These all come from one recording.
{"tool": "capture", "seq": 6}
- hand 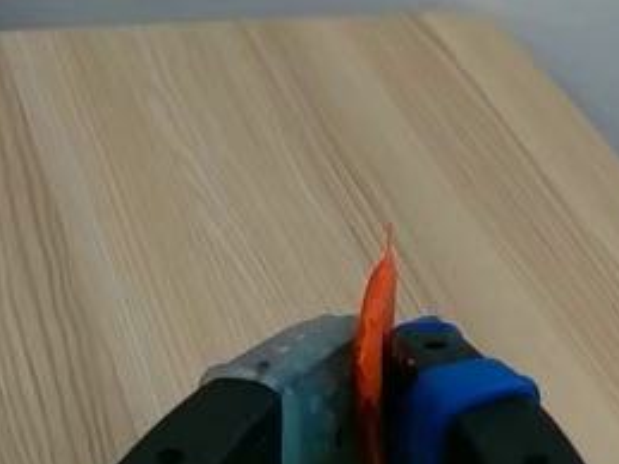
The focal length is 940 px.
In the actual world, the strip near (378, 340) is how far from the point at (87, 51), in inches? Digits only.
23.3
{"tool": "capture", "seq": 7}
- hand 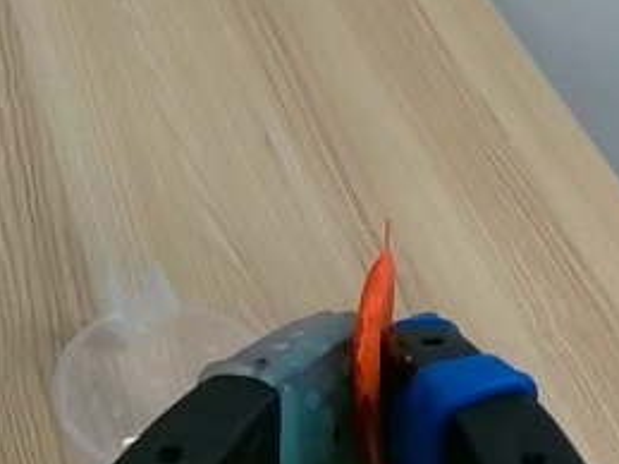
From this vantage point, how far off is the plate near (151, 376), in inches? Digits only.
19.3
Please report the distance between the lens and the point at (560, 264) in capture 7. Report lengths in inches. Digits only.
24.9
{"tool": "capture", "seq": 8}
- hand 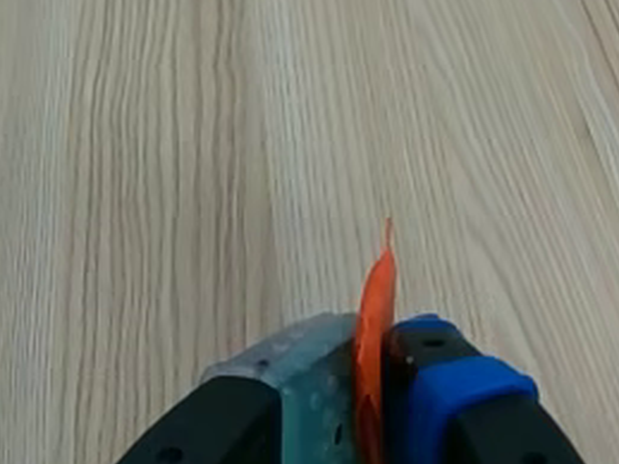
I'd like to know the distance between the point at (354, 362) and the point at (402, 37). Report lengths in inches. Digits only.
14.0
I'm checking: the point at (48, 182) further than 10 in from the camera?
Yes.
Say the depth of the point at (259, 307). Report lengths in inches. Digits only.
14.2
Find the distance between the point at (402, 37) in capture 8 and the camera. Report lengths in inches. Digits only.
17.7
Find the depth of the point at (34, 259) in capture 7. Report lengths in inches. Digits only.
22.6
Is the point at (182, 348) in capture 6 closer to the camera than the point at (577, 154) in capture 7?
Yes.
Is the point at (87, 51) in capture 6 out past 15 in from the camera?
Yes.
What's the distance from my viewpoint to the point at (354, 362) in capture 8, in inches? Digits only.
4.4
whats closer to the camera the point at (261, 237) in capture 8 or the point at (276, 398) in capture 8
point at (276, 398) in capture 8
